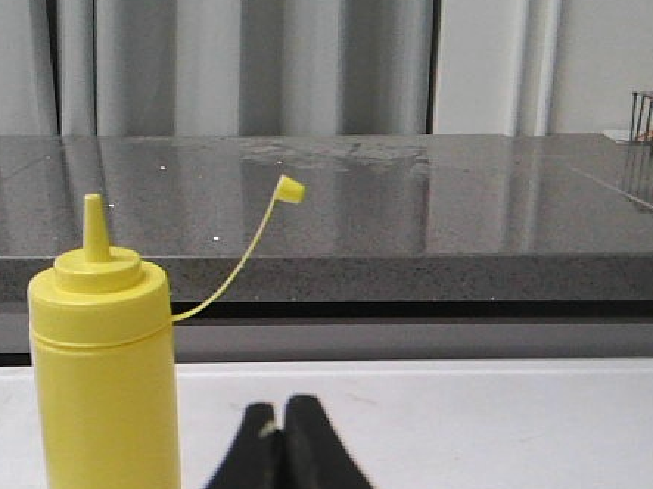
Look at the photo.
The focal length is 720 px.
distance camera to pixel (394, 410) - 54.2 centimeters
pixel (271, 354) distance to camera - 61.6 centimeters
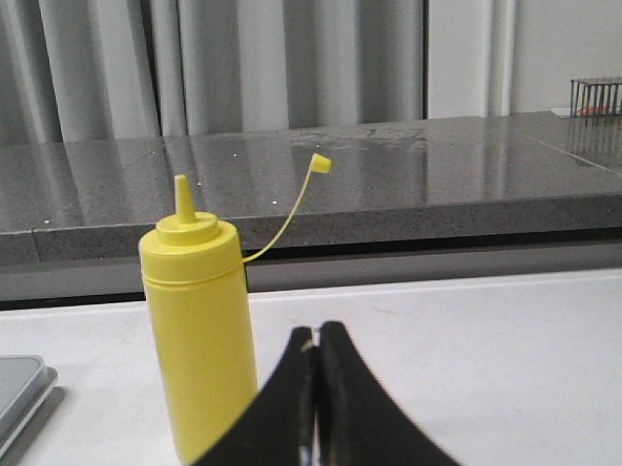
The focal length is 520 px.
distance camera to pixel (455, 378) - 44.5 centimeters
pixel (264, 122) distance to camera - 121.5 centimeters
